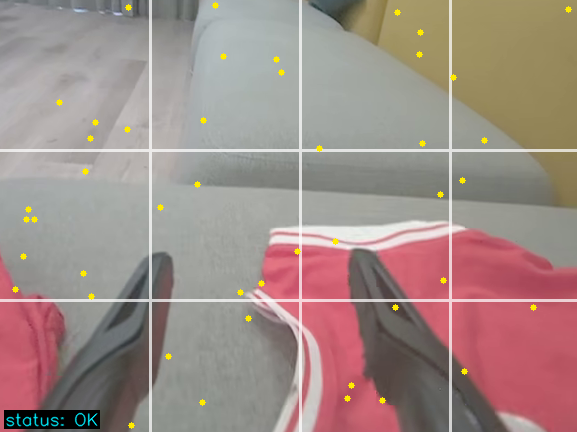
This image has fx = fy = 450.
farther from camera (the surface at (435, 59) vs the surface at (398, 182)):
the surface at (435, 59)
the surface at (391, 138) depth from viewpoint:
67.7 cm
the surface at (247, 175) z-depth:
60.2 cm
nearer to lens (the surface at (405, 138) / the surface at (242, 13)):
the surface at (405, 138)
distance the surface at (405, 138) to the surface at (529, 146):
28.6 cm
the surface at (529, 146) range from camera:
82.1 cm
